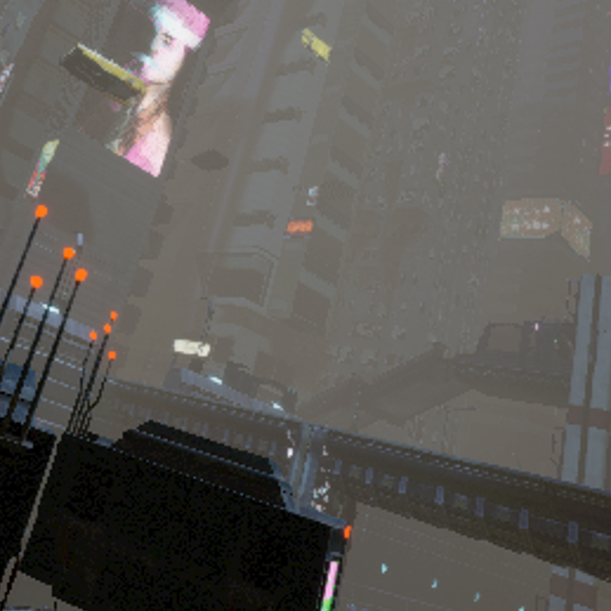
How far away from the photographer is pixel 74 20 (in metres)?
51.2

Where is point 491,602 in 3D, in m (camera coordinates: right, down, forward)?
(12.84, 21.08, 67.18)

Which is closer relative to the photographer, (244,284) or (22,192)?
(22,192)

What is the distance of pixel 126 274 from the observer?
52796 millimetres

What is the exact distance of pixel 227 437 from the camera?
110 ft

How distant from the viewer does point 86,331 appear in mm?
38808

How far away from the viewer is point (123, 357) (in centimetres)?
5670

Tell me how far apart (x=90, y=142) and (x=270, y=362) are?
33.1 m

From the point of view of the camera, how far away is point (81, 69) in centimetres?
3300

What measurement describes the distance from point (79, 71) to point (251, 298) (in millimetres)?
43344

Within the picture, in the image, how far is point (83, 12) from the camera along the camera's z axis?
5235 cm

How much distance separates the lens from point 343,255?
79846 millimetres

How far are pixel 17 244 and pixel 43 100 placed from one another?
36.4ft

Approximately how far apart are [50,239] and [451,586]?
38128mm

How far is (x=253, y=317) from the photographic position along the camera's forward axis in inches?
3016

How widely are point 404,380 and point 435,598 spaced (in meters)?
14.8

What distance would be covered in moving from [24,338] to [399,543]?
32242 mm

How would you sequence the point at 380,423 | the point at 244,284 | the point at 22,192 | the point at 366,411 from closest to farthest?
the point at 22,192 < the point at 366,411 < the point at 244,284 < the point at 380,423

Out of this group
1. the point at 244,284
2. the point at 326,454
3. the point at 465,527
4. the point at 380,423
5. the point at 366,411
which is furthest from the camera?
the point at 380,423

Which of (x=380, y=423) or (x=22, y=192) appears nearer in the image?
(x=22, y=192)

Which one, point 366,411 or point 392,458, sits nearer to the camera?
point 392,458

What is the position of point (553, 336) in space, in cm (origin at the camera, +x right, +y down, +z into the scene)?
(1499, 120, 5362)

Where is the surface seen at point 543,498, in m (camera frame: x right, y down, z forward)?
(6.37, 5.06, 25.05)
